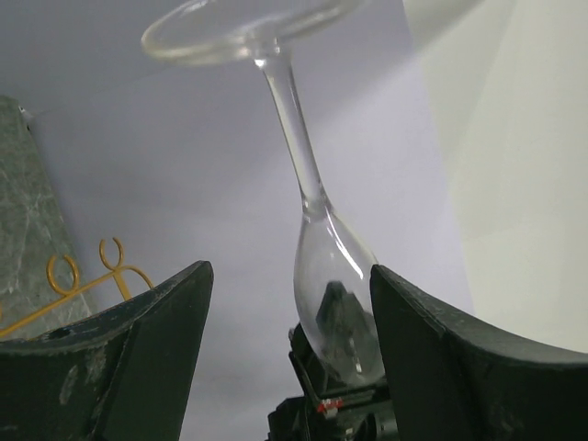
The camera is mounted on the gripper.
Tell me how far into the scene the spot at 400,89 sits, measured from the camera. 81.3 centimetres
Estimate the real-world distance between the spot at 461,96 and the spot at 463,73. 5.0 centimetres
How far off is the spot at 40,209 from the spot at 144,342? 83.3 centimetres
